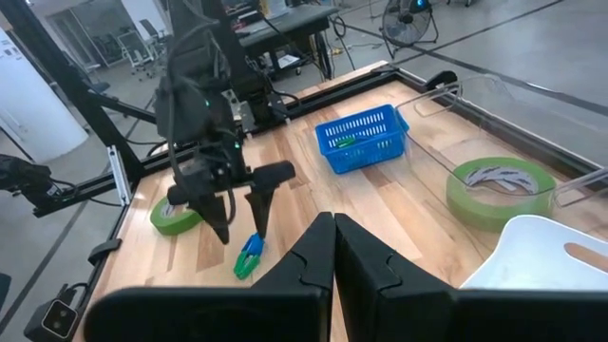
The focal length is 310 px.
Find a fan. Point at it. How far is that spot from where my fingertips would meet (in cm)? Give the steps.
Where the fingertips would meet: at (333, 224), depth ~ 10.9 cm
Fan: at (408, 17), depth ~ 342.5 cm
Forward = object depth - fingertip depth = 342.5 - 10.9 = 331.6 cm
Right of the fingertips ~ 117.1 cm
Down from the fingertips ~ -175.6 cm
Distance = sqrt(forward**2 + right**2 + down**2) = sqrt(331.6**2 + 117.1**2 + (-175.6)**2) = 393.1 cm
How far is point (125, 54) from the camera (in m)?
4.242
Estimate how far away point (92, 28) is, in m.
3.995
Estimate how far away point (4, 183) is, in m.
0.710
